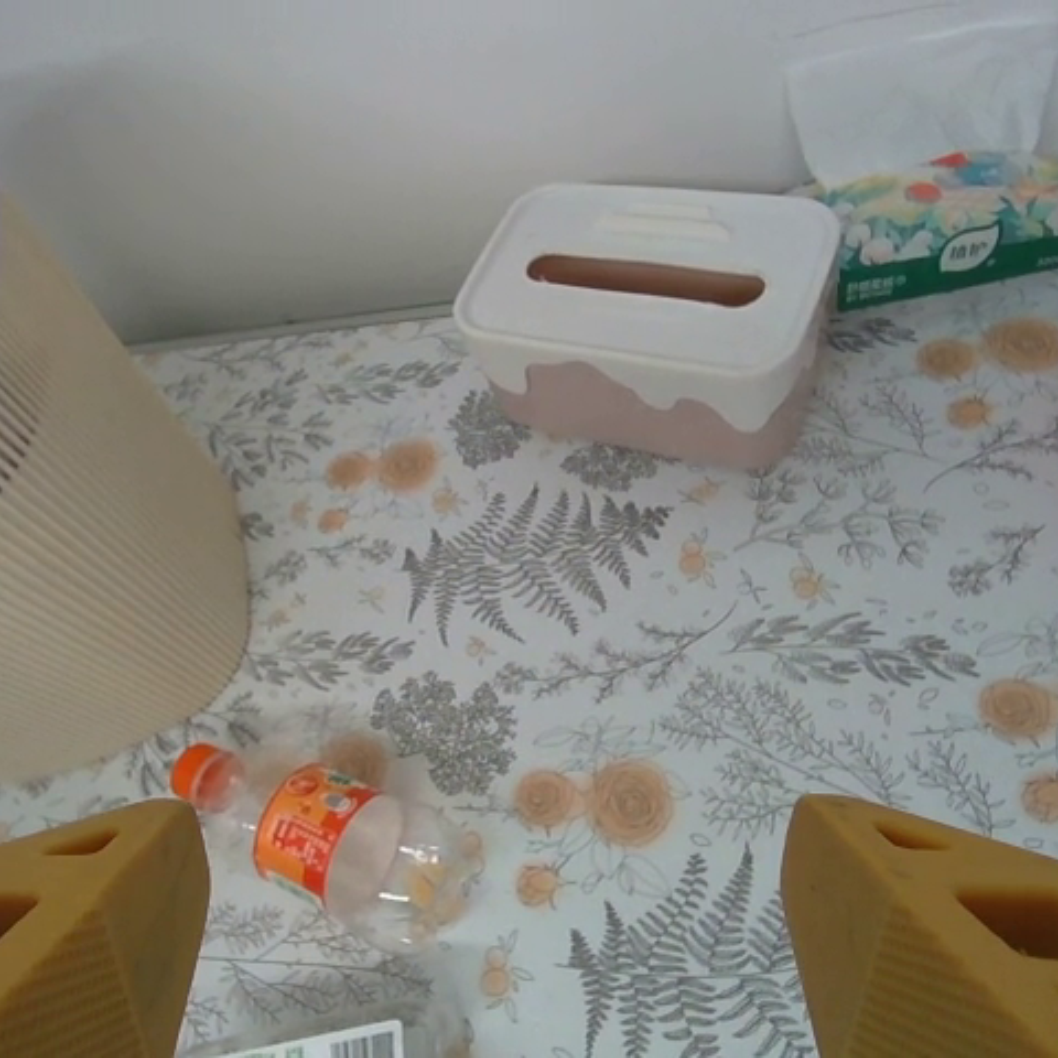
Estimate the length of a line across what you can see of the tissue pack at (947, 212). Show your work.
True size ~ 7.1 cm
Edge pixels: (936, 159), (963, 286)
Size in pixels = sqrt((963 - 936)**2 + (286 - 159)**2) = 130 px
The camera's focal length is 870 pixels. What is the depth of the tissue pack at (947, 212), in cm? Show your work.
Distance from the camera = focal length * true size / size in pixels = 870 * 7.1 / 130 = 47.5 cm
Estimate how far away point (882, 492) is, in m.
0.451
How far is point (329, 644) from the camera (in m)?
0.500
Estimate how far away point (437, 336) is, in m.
0.607
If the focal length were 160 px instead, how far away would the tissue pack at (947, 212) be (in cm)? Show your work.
Distance from the camera = focal length * true size / size in pixels = 160 * 7.1 / 130 = 8.7 cm
